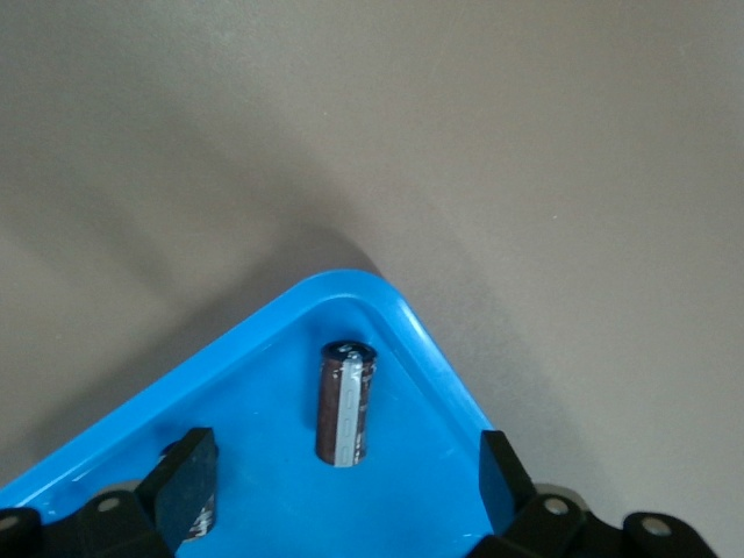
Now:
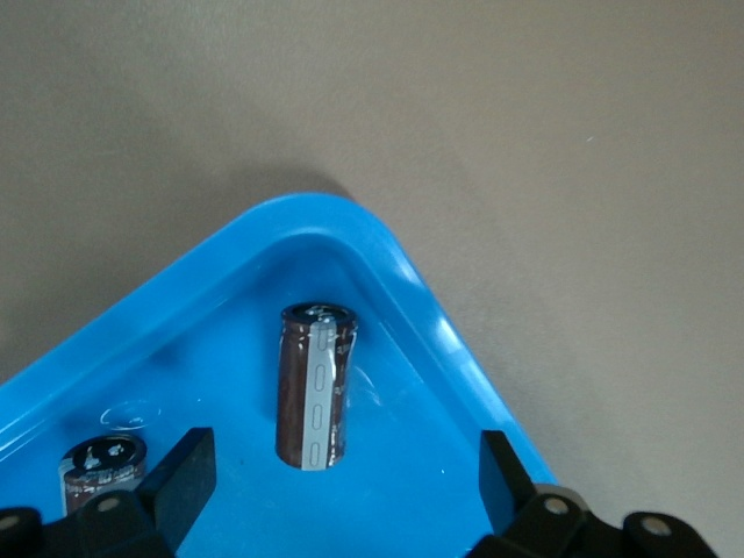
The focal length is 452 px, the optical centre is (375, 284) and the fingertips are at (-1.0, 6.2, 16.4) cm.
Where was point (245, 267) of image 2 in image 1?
[295, 321]
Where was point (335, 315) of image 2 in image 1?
[360, 352]
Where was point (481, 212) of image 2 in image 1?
[472, 272]
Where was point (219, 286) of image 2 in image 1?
[275, 336]
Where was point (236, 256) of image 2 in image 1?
[291, 314]
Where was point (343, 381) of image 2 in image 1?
[366, 401]
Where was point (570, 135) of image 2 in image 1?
[539, 214]
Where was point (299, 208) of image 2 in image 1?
[335, 280]
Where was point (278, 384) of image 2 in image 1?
[318, 401]
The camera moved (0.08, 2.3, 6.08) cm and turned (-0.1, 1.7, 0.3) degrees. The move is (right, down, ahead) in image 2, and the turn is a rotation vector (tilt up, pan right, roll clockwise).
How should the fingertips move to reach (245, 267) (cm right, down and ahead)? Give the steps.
Match in image 1: (295, 321)
Lens distortion: small
Corrected for the turn = (295, 321) rotated by (0.1, -1.7, -0.3) degrees = (281, 321)
Disparity in y = 321 − 267 = 54 px
Pixels from centre = 321 − 284 = 37 px
Depth = (focal length × move down − pixels from centre × move ahead) / disparity = (452 × 2.3 − 37 × 6.08) / 54 = (1039.6 − 224.96) / 54 = 814.64 / 54 = 15.1 cm
Right of the camera = (x − centre x) × depth / focal length = (245 − 375) × 15.1 / 452 = -4.3 cm
Down from the camera = (y − centre y) × depth / focal length = (267 − 284) × 15.1 / 452 = -0.6 cm
From the fingertips = (right, down, depth) − fingertips = (-4.3, -0.6, 15.1) − (-1.0, 6.2, 16.4) = (-3.3, -6.8, -1.3) cm
Between the fingers? no
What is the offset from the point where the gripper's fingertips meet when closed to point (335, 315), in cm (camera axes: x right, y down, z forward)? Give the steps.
Match in image 1: (360, 352)
Lens distortion: small
Corrected for the turn = (360, 352) rotated by (0.1, -1.7, -0.3) degrees = (347, 351)
Disparity in y = 351 − 315 = 36 px
Pixels from centre = 351 − 284 = 67 px
Depth = (focal length × move down − pixels from centre × move ahead) / disparity = (452 × 2.3 − 67 × 6.08) / 36 = (1039.6 − 407.36) / 36 = 632.24 / 36 = 17.6 cm
Right of the camera = (x − centre x) × depth / focal length = (335 − 375) × 17.6 / 452 = -1.6 cm
Down from the camera = (y − centre y) × depth / focal length = (315 − 284) × 17.6 / 452 = 1.2 cm
From the fingertips = (right, down, depth) − fingertips = (-1.6, 1.2, 17.6) − (-1.0, 6.2, 16.4) = (-0.6, -5.0, 1.2) cm
Between the fingers? no
